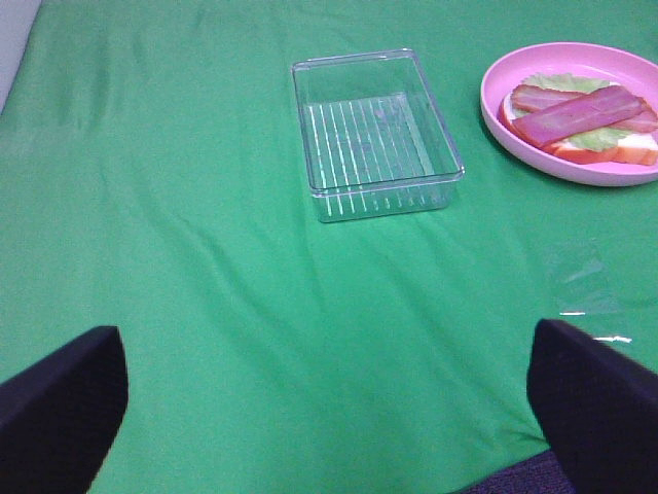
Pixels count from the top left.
### Guess how far the surface at (x=268, y=20) is from the lens. Roughly is fine.
68cm

### The surface at (x=425, y=387) and the surface at (x=165, y=157): which is further from the camera?
The surface at (x=165, y=157)

### Need to know the nearer one: the surface at (x=73, y=373) or the surface at (x=267, y=186).
The surface at (x=73, y=373)

### In this picture, how far from the camera is the surface at (x=84, y=379)? Roughly is fine.
10cm

### Camera distance of the surface at (x=90, y=267)? Roughly is fine.
44cm

### So how far is the surface at (x=268, y=20) from the surface at (x=425, y=387)? Roughly is fine.
52cm

